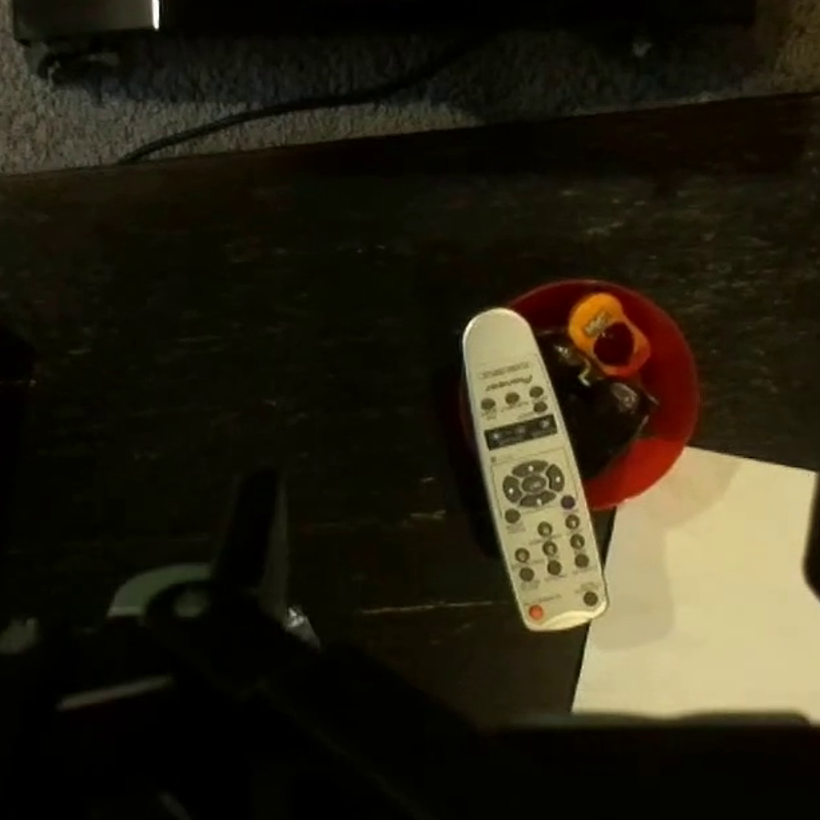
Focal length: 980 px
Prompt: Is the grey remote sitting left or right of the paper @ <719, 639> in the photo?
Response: left

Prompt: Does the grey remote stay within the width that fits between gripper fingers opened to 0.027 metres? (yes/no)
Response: no

